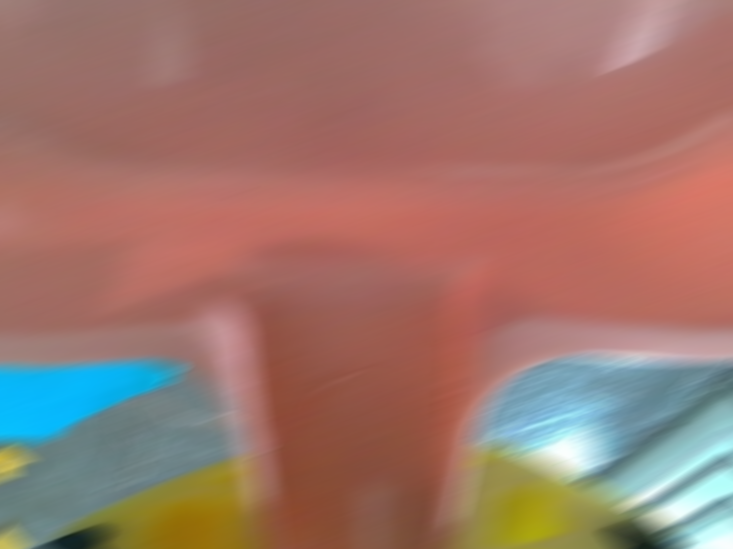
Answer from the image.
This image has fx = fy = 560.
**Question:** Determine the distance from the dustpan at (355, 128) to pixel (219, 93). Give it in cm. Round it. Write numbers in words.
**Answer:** Two centimetres.

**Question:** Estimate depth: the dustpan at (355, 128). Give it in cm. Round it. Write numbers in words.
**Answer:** Eight centimetres.

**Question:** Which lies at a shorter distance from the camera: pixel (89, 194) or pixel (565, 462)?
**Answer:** Pixel (89, 194).

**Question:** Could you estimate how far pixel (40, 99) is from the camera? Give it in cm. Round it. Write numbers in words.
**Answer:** Seven centimetres.

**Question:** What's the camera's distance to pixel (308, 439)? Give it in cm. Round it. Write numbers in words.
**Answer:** Six centimetres.

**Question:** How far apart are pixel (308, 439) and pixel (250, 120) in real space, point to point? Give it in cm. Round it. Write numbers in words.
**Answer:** Four centimetres.

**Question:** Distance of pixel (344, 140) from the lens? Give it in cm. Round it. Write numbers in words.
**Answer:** Eight centimetres.

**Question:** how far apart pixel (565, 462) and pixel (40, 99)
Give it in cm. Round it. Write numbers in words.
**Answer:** Eighteen centimetres.

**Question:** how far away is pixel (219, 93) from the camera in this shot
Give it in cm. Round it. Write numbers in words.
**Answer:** Seven centimetres.

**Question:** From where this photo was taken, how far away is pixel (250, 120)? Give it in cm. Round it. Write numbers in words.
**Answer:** Seven centimetres.

